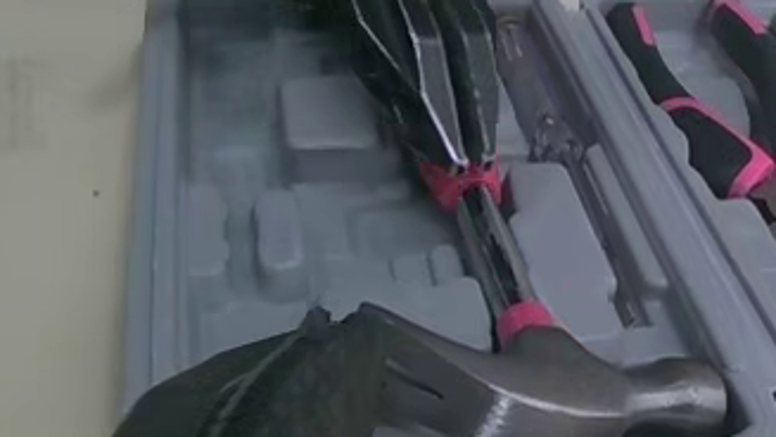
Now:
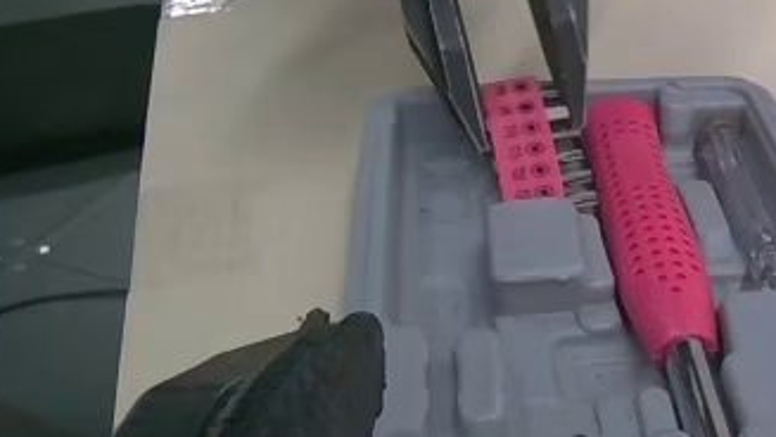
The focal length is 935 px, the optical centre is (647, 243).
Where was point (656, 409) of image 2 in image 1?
[445, 262]
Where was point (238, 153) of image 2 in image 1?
[6, 28]
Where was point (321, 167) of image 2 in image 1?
[102, 45]
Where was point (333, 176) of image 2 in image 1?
[115, 55]
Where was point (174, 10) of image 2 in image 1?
out of view
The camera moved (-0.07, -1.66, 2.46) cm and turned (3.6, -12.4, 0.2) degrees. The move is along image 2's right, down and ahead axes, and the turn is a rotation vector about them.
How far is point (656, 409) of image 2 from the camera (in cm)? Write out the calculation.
Same point in image 1: (445, 262)
Lens distortion: small
Without the rotation = (445, 262) rotated by (-3.6, 12.4, -0.2) degrees = (650, 320)
Parallax in y = 320 - 409 = -89 px
Pixels from centre = 320 - 243 = 77 px
Depth = (focal length * move down - pixels from centre * move ahead) / parallax = (935 * (-1.66) - 77 * 2.46) / (-89) = (-1552.1 - 189.42) / (-89) = -1741.52 / (-89) = 19.6 cm
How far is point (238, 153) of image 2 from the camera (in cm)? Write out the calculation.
Same point in image 1: (6, 28)
Lens distortion: too large to triangulate
Depth by eye ≈ 27.3 cm
